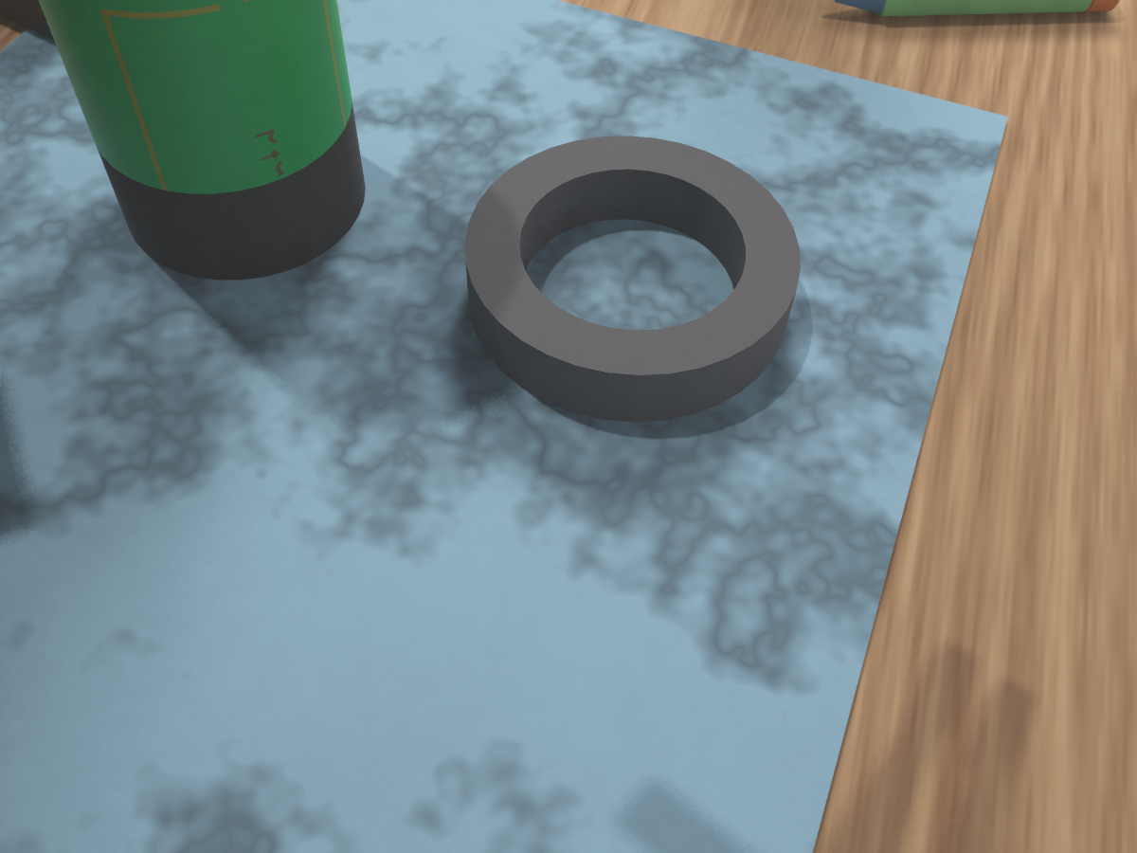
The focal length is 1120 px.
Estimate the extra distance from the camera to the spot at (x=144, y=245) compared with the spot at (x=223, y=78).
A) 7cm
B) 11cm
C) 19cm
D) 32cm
A) 7cm
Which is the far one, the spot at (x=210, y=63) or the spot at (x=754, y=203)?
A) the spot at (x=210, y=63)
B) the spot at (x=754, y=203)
B) the spot at (x=754, y=203)
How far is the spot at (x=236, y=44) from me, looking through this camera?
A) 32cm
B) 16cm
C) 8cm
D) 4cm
A) 32cm
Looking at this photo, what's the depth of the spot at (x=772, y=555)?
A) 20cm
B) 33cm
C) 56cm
B) 33cm
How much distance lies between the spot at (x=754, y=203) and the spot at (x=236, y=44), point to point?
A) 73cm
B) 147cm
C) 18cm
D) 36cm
C) 18cm
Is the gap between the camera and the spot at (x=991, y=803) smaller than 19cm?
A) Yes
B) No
B) No
